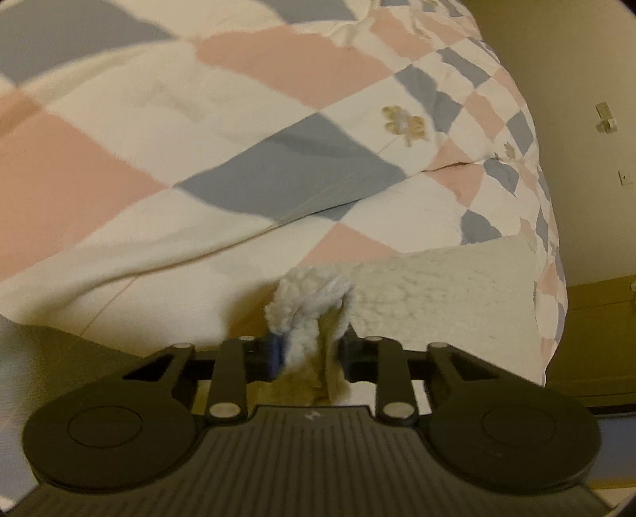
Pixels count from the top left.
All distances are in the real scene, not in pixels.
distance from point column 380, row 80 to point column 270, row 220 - 19.6 centimetres
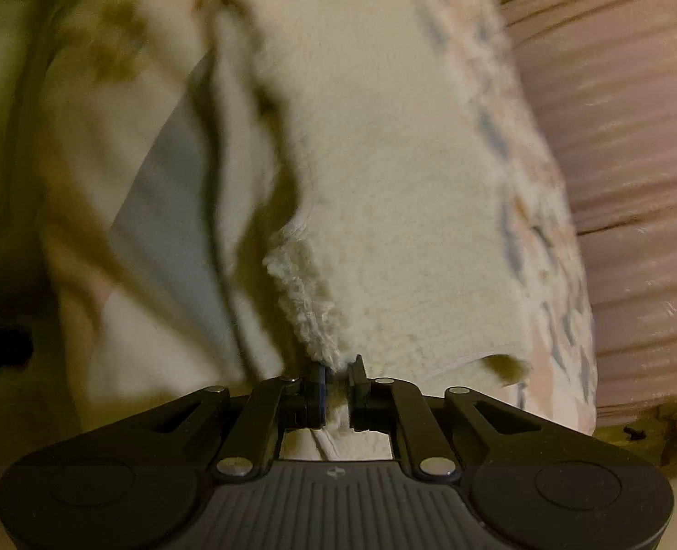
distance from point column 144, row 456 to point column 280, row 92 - 16.2 centimetres
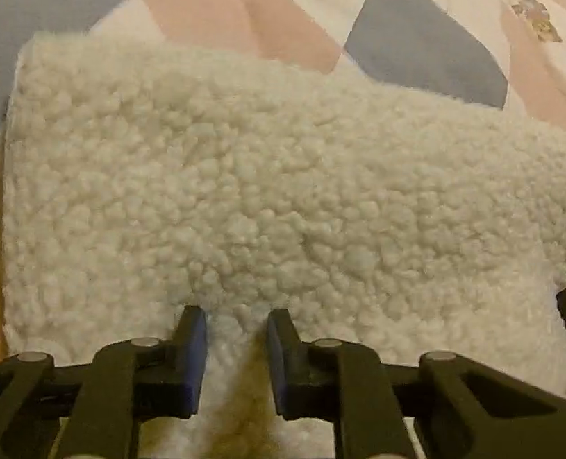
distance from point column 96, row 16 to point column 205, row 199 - 12.9 centimetres
